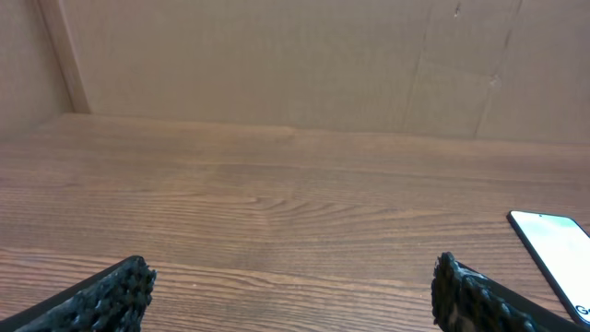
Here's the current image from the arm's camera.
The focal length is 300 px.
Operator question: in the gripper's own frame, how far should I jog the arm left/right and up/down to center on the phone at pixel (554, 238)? Right 29.8 cm and down 15.2 cm.
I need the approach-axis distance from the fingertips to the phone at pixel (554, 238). 20.0 cm.
